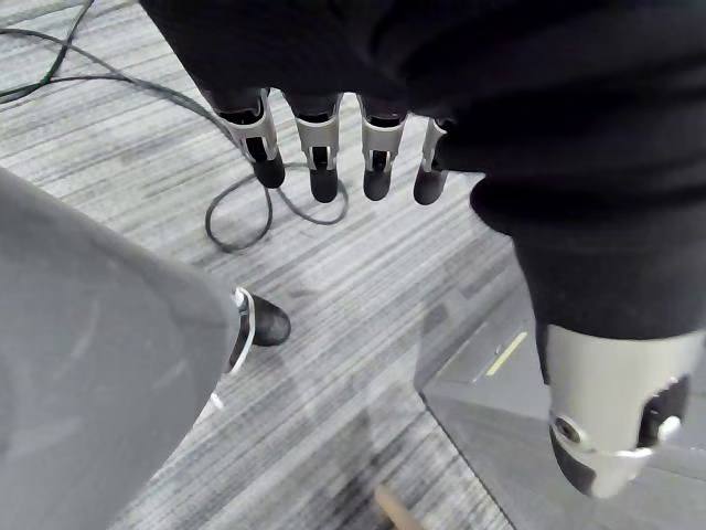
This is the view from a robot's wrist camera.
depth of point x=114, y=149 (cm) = 50.5
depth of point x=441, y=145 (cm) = 6.2
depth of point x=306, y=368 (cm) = 53.4
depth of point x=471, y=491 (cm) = 58.4
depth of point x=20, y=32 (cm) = 48.1
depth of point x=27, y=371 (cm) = 10.0
